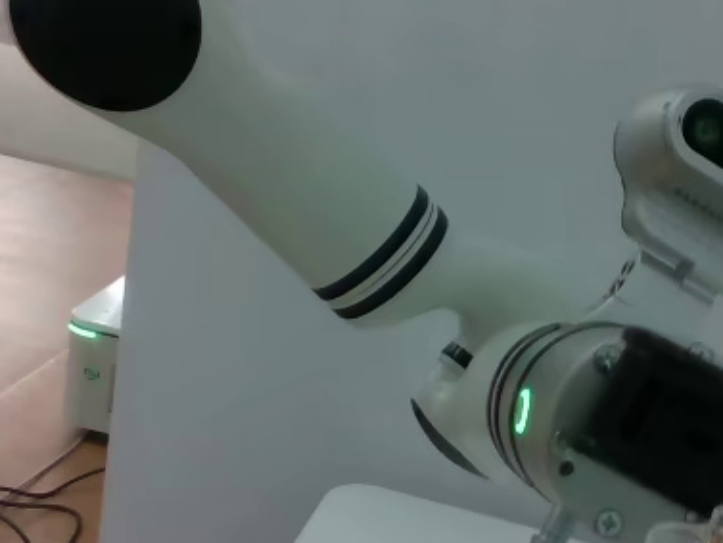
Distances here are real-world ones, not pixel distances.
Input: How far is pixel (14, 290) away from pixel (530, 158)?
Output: 228.6cm
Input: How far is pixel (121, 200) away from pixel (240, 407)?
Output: 287.2cm
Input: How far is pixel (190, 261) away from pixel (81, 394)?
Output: 149.2cm
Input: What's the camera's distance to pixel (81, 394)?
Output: 217.2cm
